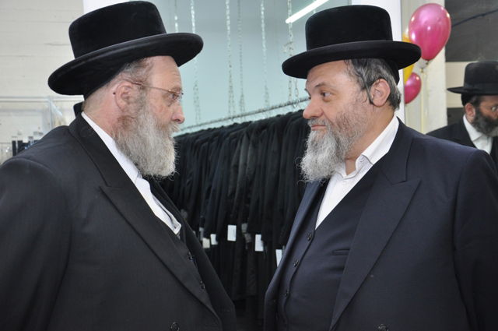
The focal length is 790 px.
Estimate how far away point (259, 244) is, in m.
4.597
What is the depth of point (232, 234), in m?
5.047
